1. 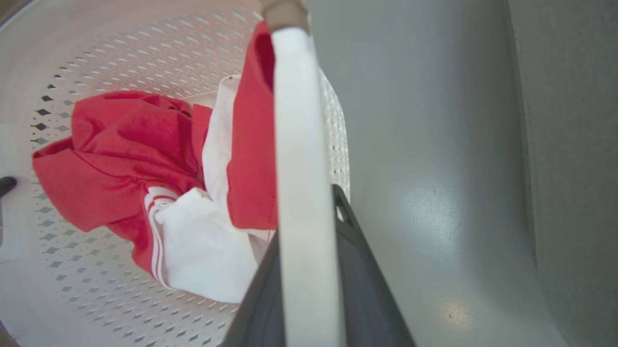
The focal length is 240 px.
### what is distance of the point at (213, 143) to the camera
6.8 inches

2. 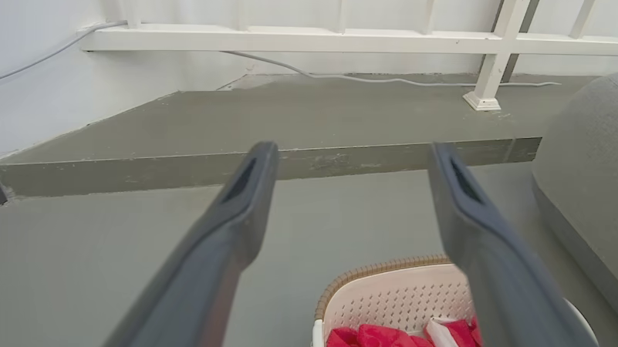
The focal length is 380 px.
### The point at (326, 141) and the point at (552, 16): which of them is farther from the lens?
The point at (552, 16)

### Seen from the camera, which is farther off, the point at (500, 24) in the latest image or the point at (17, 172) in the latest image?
The point at (500, 24) in the latest image

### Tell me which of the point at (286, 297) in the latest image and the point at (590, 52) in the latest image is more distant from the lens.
The point at (590, 52) in the latest image

